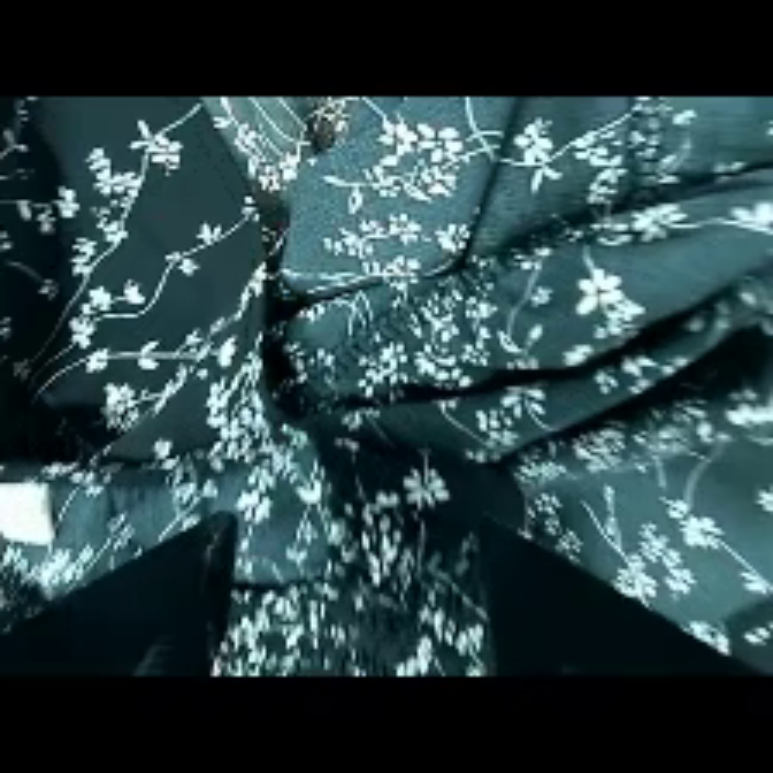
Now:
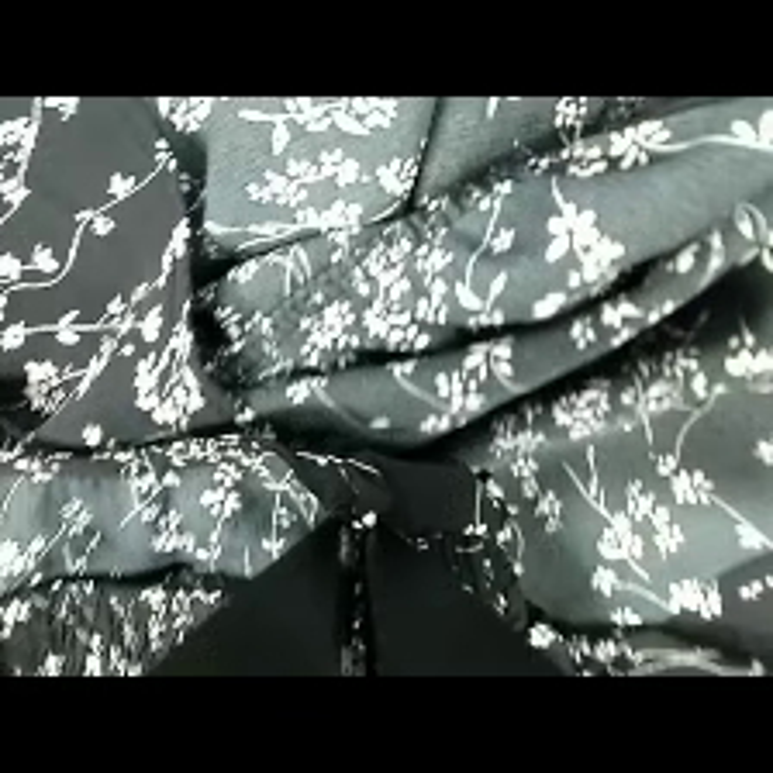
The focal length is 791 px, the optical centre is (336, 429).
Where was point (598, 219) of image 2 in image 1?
[622, 282]
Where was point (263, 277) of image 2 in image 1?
[330, 318]
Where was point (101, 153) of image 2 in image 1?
[193, 207]
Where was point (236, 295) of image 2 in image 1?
[304, 332]
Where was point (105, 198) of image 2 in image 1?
[193, 242]
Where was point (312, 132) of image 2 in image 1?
[383, 197]
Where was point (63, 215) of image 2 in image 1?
[155, 256]
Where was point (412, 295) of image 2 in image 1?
[459, 340]
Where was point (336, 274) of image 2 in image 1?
[395, 318]
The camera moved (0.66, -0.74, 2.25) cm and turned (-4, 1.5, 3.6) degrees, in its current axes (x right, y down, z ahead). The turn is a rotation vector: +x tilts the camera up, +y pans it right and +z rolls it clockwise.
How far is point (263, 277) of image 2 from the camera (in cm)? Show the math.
In image 1: (330, 318)
Lens distortion: small
Corrected for the turn = (330, 318) rotated by (4, -1.5, -3.6) degrees = (300, 262)
Disparity in x = 300 - 263 = 37 px
Pixels from centre = 300 - 336 = -36 px
Depth = (focal length * move right - pixels from centre * move ahead) / disparity = (791 * 0.66 - (-36) * 2.25) / 37 = (522.06 - (-81)) / 37 = 603.06 / 37 = 16.3 cm
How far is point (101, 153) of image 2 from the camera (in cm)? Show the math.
In image 1: (193, 207)
Lens distortion: small
Corrected for the turn = (193, 207) rotated by (4, -1.5, -3.6) degrees = (152, 155)
Disparity in x = 152 - 101 = 51 px
Pixels from centre = 152 - 336 = -184 px
Depth = (focal length * move right - pixels from centre * move ahead) / disparity = (791 * 0.66 - (-184) * 2.25) / 51 = (522.06 - (-414)) / 51 = 936.06 / 51 = 18.4 cm
